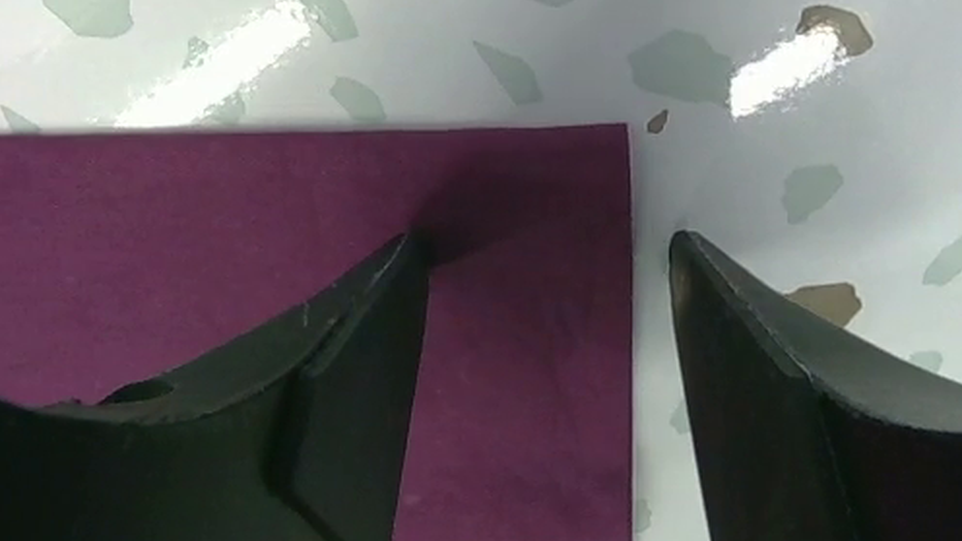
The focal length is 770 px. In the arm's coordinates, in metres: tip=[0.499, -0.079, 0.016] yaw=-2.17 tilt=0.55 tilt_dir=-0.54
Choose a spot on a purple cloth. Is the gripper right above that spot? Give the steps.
Purple cloth: pixel (88, 262)
Where the gripper would land: (548, 244)
Offset right in the image ≈ -0.095 m
Offset up in the image ≈ -0.006 m
Image right, in the arm's axes = (cos(yaw), sin(yaw)) = (cos(-2.17), sin(-2.17)) = (-0.564, -0.826)
Image up, in the arm's axes = (-sin(yaw), cos(yaw)) = (0.826, -0.564)
Move = offset right × image right + offset up × image up = -0.095 × (-0.564, -0.826) + (-0.006) × (0.826, -0.564) = (0.049, 0.082) m
Target = tip + move = (0.499, -0.079) + (0.049, 0.082) = (0.548, 0.003) m
Length of the move = √(0.049² + 0.082²) = 0.096 m
Lined up (within 0.02 m)? 0.096 ≥ 0.02, so no
